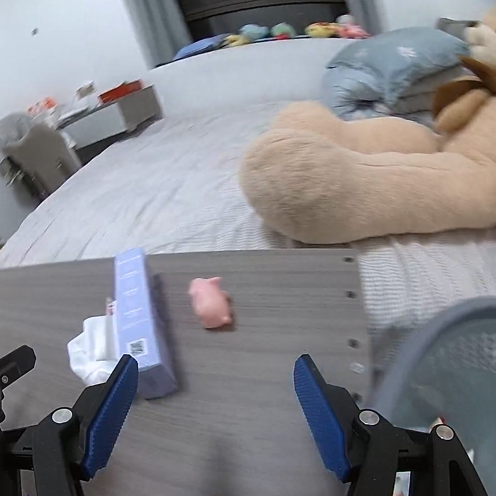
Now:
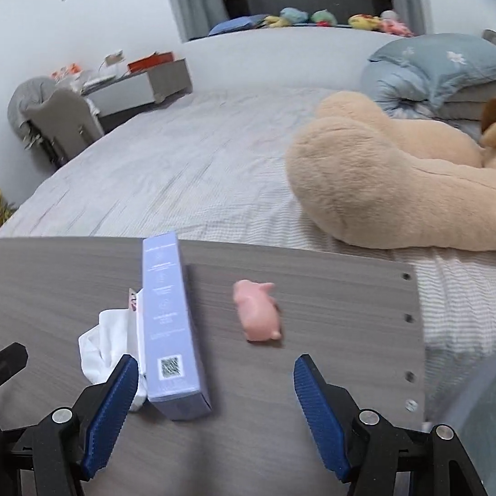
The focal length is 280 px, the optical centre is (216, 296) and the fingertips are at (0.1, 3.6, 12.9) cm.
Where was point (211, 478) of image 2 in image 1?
[181, 444]
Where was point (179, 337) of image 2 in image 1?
[144, 326]
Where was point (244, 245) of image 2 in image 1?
[202, 253]
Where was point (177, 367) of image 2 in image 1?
[142, 347]
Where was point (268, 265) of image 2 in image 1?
[223, 266]
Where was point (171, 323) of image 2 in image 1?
[137, 315]
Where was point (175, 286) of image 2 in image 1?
[140, 288]
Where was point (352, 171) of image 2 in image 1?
[295, 175]
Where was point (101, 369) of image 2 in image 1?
[86, 364]
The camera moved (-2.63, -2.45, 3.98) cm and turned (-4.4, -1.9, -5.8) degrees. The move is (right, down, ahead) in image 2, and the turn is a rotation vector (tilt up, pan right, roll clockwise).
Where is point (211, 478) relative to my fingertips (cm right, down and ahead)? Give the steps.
In image 1: (181, 444)
Lens distortion: too large to triangulate
Depth by eye ≈ 15.1 cm
Right of the camera ≈ -0.3 cm
Down from the camera ≈ 11.6 cm
From the fingertips = (right, down, depth) − fingertips = (-0.3, 11.6, 15.1) − (0.1, 3.6, 12.9) = (-0.4, 8.0, 2.2) cm
Between the fingers? no
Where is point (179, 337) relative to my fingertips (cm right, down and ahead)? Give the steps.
In image 1: (144, 326)
Lens distortion: small
Corrected for the turn = (144, 326) rotated by (4.4, 1.9, 5.8) degrees = (153, 297)
Parallax in y = 297 − 337 = -40 px
Pixels from centre = 297 − 296 = 1 px
Depth = (focal length × move down − pixels from centre × move ahead) / parallax = (280 × (-2.45) − 1 × 3.98) / (-40) = (-686 − 3.98) / (-40) = -689.98 / (-40) = 17.2 cm
Right of the camera = (x − centre x) × depth / focal length = (179 − 216) × 17.2 / 280 = -2.3 cm
Down from the camera = (y − centre y) × depth / focal length = (337 − 296) × 17.2 / 280 = 2.5 cm
From the fingertips = (right, down, depth) − fingertips = (-2.3, 2.5, 17.2) − (0.1, 3.6, 12.9) = (-2.4, -1.1, 4.3) cm
Between the fingers? no
